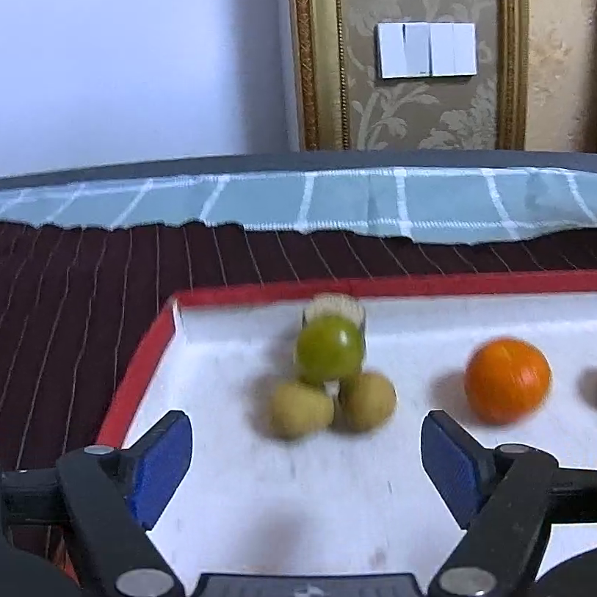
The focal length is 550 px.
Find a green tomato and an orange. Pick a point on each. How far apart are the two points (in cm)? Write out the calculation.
Green tomato: at (331, 346), depth ≈ 24.3 cm
Orange: at (506, 376), depth ≈ 24.0 cm
Difference across the image ≈ 8.2 cm
Depth difference = 24.3 − 24.0 = 0.3 cm
Straight-line distance = √(difference across the image² + depth difference²) = √(8.2² + 0.3²) = 8.2 cm
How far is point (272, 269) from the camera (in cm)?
39.8
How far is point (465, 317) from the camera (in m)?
0.315
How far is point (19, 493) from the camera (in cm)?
8.6
